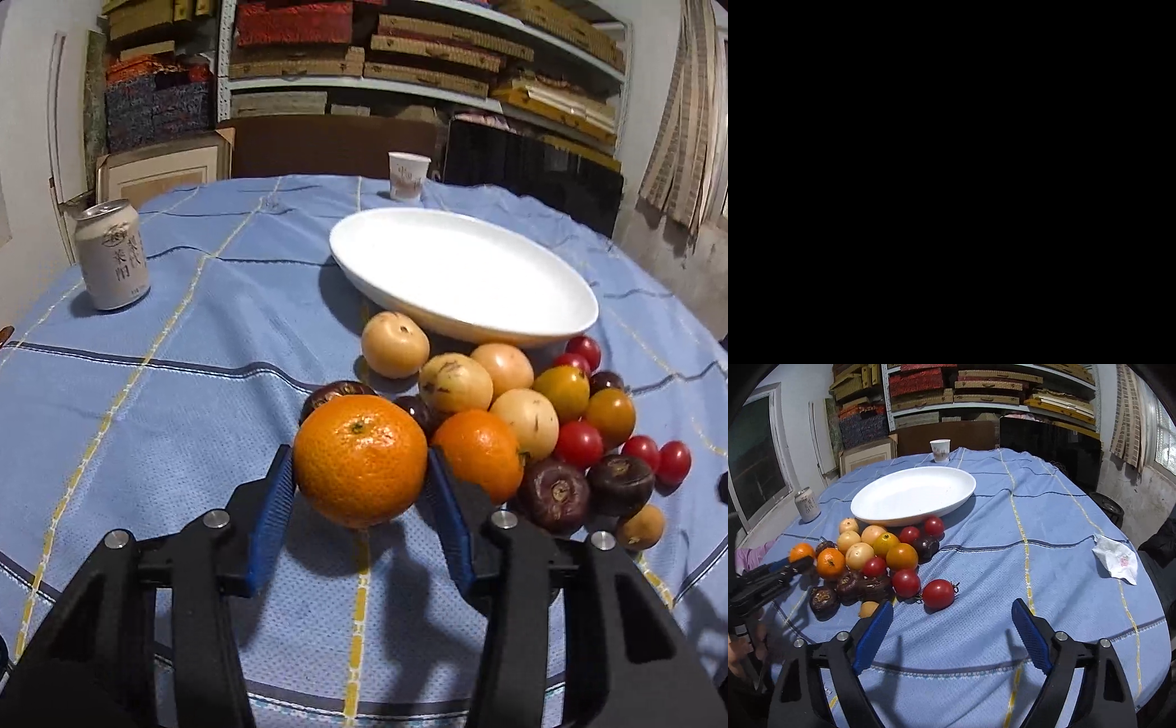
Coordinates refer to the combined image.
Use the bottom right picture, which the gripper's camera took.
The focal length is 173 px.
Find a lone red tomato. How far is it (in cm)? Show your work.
Pixel: (938, 594)
Endpoints: (932, 609), (945, 579)
Span in the image = sqrt((945 - 932)**2 + (609 - 579)**2) = 33 px
True span ~ 3.1 cm
Depth = focal length * true span / span in the image = 173 * 3.1 / 33 = 16.3 cm
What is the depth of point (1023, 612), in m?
0.09
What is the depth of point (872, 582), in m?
0.16
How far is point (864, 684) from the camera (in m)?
0.10
